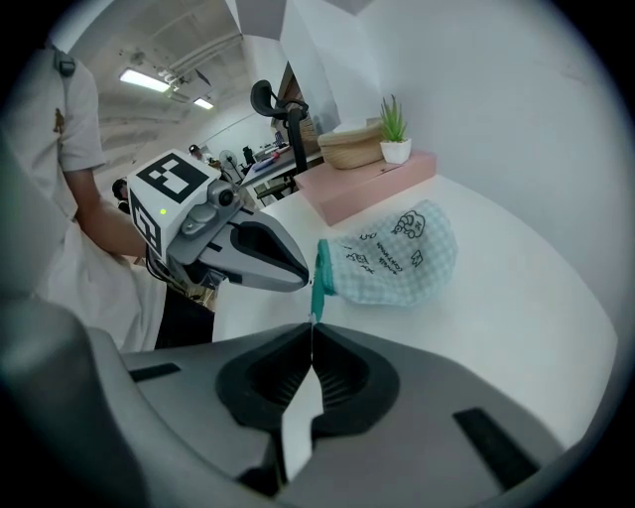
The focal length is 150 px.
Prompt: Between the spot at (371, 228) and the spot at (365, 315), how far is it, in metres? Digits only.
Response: 0.115

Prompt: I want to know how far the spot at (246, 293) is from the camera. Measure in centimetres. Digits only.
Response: 24.7

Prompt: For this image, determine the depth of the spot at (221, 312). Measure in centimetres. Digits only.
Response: 23.5

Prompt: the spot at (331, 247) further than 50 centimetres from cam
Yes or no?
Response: no

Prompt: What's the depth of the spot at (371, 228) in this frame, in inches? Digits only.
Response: 8.0

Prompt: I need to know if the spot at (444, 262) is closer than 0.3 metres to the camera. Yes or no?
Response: yes

